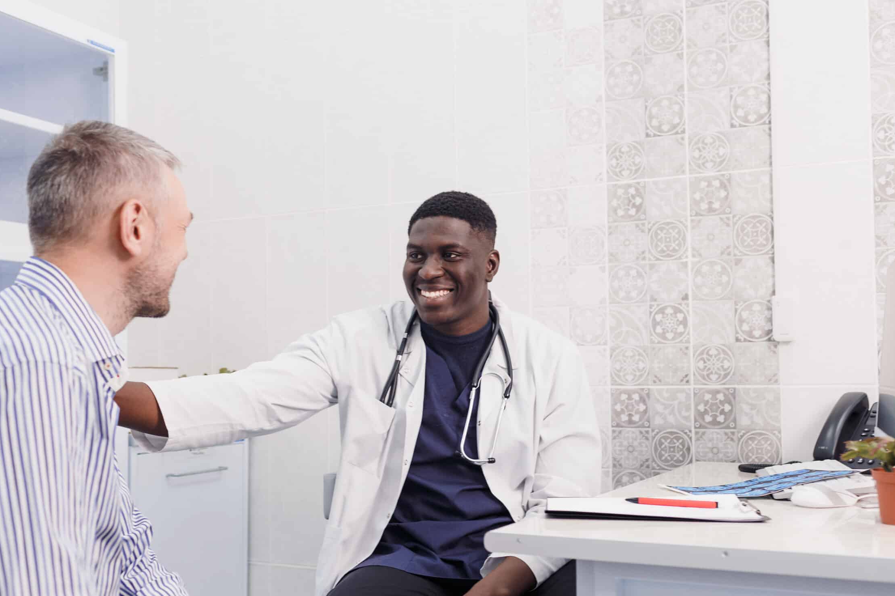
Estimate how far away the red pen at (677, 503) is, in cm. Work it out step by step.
Edges: (626, 500), (717, 505)
Actual size across the view ≈ 13.5 cm
Size in pixels = sqrt((717 - 626)^2 + (505 - 500)^2) = 91 px
Focal length ≈ 870 px
Depth = focal length * actual size / size in pixels = 870 * 13.5 / 91 = 129.1 cm
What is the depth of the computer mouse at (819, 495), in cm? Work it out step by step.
Edges: (790, 498), (858, 498)
Actual size across the view ≈ 11.1 cm
Size in pixels = 858 - 790 = 68 px
Depth = focal length * actual size / size in pixels = 870 * 11.1 / 68 = 142.0 cm
